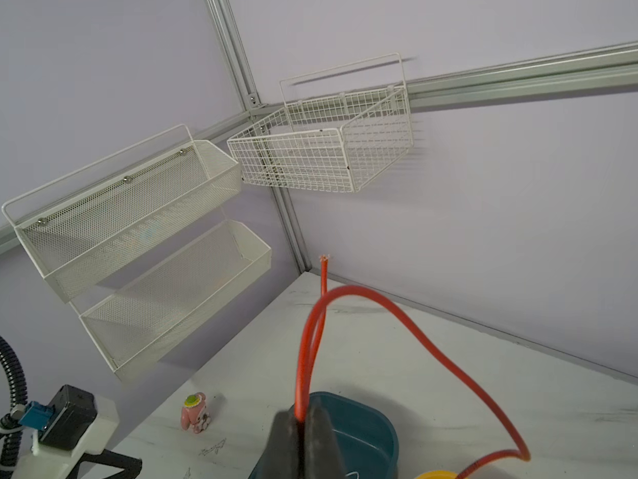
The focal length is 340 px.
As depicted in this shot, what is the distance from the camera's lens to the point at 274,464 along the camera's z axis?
73mm

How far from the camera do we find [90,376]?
0.612 metres

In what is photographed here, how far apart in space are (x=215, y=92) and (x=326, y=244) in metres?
0.409

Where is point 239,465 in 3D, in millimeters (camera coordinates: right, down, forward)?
(-123, 325, 529)

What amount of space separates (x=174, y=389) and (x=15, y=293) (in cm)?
35.9

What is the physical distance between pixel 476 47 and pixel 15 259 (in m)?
0.708

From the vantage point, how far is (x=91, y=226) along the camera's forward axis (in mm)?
557

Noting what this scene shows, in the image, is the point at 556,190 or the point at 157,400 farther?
the point at 157,400

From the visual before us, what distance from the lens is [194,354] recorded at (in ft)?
2.479

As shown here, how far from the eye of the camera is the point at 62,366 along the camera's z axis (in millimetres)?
579

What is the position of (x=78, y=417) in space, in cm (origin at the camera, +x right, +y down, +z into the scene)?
(-18.2, 12.6, 25.1)

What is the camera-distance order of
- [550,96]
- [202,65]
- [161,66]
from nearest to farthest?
[550,96]
[161,66]
[202,65]

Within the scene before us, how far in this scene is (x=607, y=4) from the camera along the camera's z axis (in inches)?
13.15

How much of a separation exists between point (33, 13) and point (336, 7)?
45.0cm

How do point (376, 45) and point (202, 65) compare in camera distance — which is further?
point (202, 65)

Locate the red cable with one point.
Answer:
[423,338]

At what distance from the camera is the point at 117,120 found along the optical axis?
0.574 m

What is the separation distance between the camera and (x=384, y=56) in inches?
19.76
